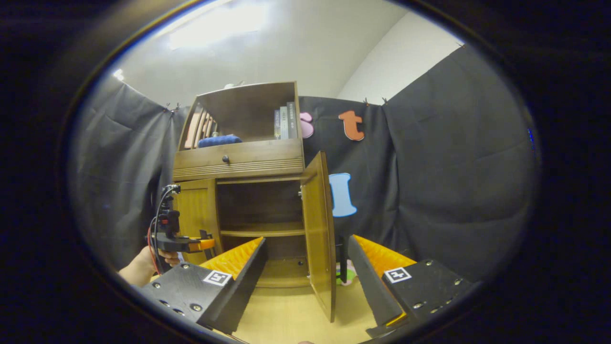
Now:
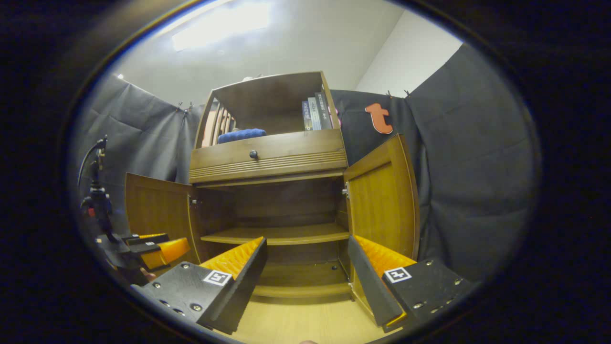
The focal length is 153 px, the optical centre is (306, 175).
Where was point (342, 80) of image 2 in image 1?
[326, 85]
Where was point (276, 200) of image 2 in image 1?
[248, 199]
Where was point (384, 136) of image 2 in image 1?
[353, 143]
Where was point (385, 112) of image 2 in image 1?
[359, 120]
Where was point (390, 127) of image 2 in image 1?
[361, 134]
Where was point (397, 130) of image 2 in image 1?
[368, 137]
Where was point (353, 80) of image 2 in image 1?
[338, 85]
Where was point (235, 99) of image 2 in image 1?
[216, 105]
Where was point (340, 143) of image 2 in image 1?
[299, 151]
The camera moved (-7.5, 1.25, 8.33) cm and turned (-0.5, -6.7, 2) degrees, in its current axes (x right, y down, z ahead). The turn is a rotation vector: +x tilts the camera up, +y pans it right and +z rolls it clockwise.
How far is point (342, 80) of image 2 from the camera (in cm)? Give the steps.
In image 1: (326, 85)
Lens distortion: too large to triangulate
Estimated depth ≈ 225.4 cm
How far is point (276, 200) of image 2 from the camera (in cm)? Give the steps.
In image 1: (248, 199)
Lens distortion: small
With the camera's turn undone = (248, 199) rotated by (0.5, 6.7, -2) degrees = (269, 198)
Shift in x = 269 - 276 = -7 px, too small to triangulate
Estimated depth ≈ 76.8 cm
